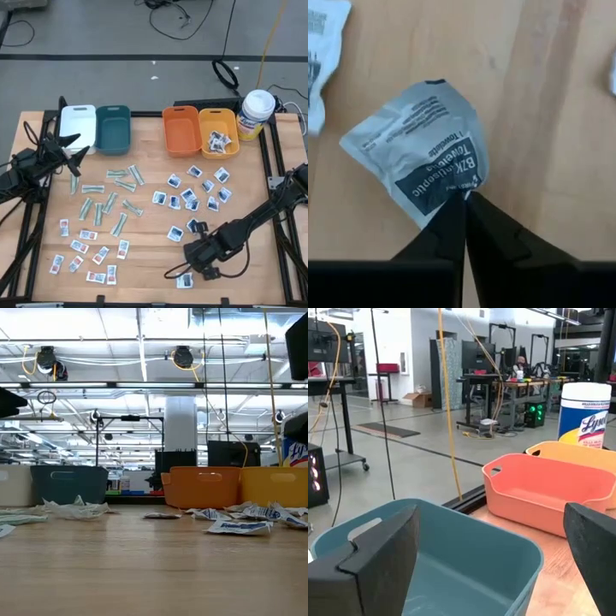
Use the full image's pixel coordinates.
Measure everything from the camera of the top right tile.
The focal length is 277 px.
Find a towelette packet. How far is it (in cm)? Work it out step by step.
Position in the image: (417, 153)
Endpoints: (382, 182), (475, 111)
Span in pixels = √((475 − 382)² + (182 − 111)²) = 117 px
True span ≈ 4.5 cm
Depth = focal length × true span / span in pixels = 277 × 4.5 / 117 = 10.7 cm
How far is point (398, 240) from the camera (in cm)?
11.3
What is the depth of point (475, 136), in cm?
10.6
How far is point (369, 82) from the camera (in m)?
0.111
